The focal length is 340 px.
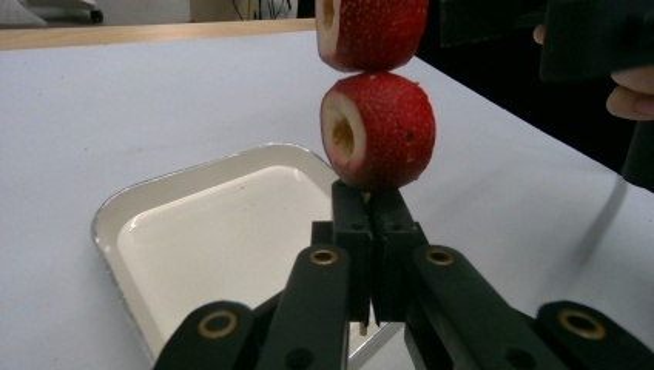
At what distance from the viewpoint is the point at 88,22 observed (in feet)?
5.676

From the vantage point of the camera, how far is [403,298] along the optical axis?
78mm

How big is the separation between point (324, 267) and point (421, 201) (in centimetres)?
22.3

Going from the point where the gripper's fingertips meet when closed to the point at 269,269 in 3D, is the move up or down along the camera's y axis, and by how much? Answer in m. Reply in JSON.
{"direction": "down", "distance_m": 0.042}

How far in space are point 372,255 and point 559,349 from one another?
0.040 meters

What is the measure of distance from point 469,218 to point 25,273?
0.947 feet

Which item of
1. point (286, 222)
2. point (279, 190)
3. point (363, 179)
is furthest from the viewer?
point (279, 190)

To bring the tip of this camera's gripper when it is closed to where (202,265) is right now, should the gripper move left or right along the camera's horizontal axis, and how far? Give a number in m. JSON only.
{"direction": "left", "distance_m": 0.080}

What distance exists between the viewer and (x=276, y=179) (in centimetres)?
25.2

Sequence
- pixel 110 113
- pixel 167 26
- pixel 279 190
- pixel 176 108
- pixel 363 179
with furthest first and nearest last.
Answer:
pixel 167 26 > pixel 176 108 > pixel 110 113 > pixel 279 190 > pixel 363 179

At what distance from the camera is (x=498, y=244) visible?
0.849 feet

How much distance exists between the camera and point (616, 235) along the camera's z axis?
29.9 centimetres

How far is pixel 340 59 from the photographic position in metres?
0.088

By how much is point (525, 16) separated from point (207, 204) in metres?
0.212

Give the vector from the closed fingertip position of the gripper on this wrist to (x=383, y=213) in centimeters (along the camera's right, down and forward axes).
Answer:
(0.5, 0.0, -2.8)

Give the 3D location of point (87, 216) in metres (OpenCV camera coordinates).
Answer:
(-0.142, 0.019, 0.197)

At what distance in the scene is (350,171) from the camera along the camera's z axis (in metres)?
0.092

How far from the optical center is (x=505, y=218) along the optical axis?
28.3cm

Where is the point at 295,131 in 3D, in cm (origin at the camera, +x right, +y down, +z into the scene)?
(-2.9, -4.9, 30.6)

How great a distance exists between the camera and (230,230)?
0.689 feet

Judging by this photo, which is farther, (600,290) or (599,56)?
(600,290)

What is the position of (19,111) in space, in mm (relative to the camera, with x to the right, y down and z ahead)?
(-229, -55, 247)

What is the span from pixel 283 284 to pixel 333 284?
136 mm

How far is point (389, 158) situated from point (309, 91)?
300 mm

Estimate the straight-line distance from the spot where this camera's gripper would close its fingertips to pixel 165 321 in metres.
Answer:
0.118

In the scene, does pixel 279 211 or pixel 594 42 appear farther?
pixel 279 211

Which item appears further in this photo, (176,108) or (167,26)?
(167,26)
